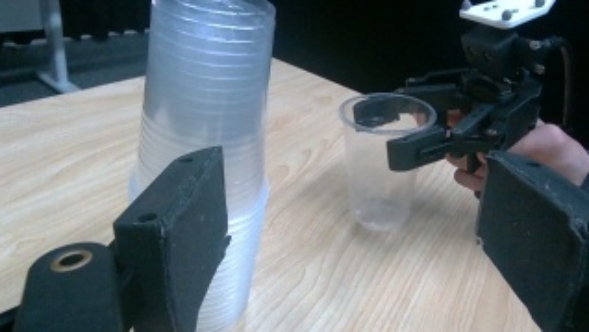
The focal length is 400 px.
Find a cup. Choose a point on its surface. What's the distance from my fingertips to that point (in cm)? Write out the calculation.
Where the fingertips would meet: at (353, 186), depth ≈ 11.2 cm
Cup: at (386, 115), depth ≈ 32.6 cm
Ahead = object depth - fingertip depth = 32.6 - 11.2 = 21.4 cm
Right of the fingertips ≈ 4.7 cm
Down from the fingertips ≈ -4.5 cm
Distance = √(ahead² + right² + down²) = √(21.4² + 4.7² + (-4.5)²) = 22.4 cm
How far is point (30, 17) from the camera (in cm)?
142.9
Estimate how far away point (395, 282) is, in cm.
30.5
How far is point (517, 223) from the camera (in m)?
0.09
